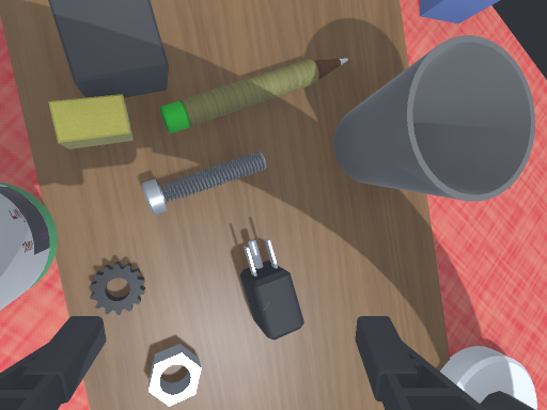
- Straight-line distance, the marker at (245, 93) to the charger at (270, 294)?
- About 4 inches
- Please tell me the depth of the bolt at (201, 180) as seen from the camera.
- About 8 inches
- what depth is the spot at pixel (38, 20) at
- About 7 inches
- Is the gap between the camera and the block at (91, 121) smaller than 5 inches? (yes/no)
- No
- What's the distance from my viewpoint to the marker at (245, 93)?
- About 8 inches
